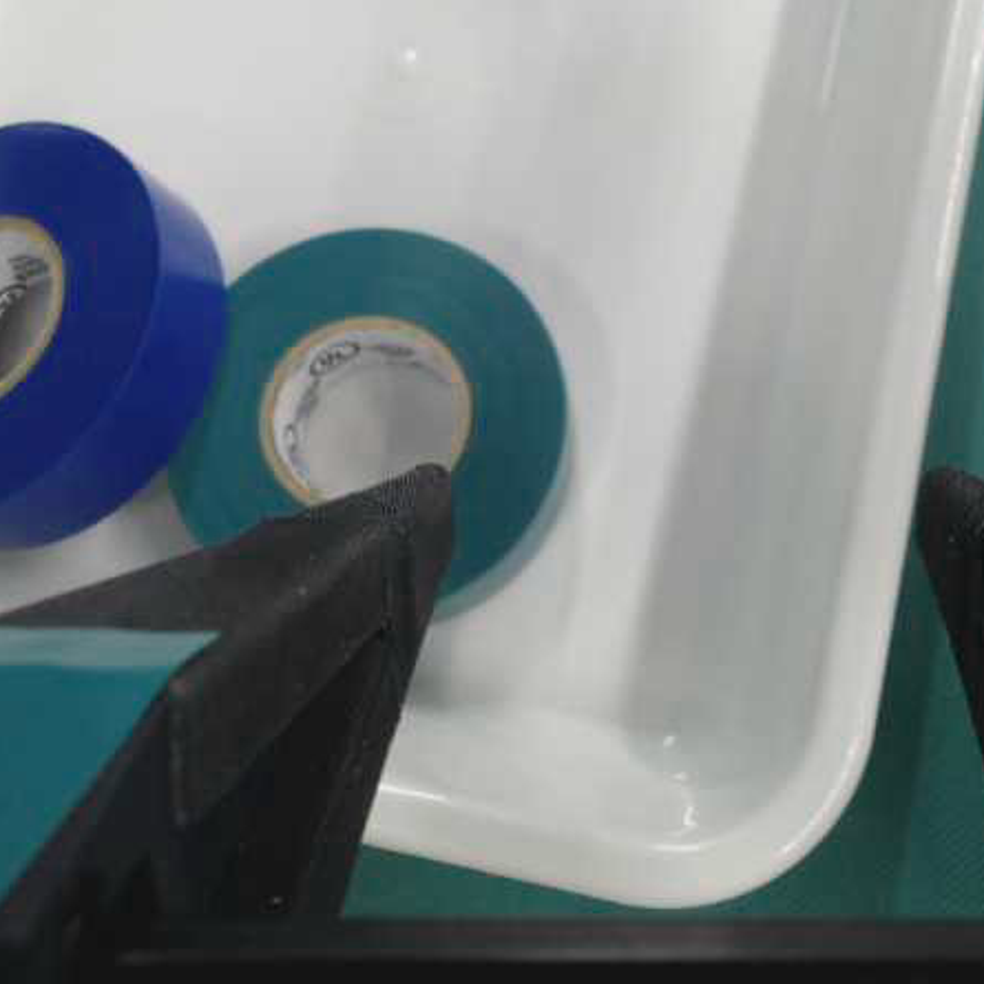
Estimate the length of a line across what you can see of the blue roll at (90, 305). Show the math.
True span: about 6.8 cm
Opposite edges: (90, 135), (90, 525)
Span in pixels = 525 - 135 = 390 px
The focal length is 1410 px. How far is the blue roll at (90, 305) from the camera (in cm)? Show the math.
Distance = focal length * true span / span in pixels = 1410 * 6.8 / 390 = 24.6 cm
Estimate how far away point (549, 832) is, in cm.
20.1
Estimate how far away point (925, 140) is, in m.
0.23
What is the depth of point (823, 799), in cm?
20.4
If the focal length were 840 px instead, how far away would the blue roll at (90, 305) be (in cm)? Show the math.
Distance = focal length * true span / span in pixels = 840 * 6.8 / 390 = 14.6 cm
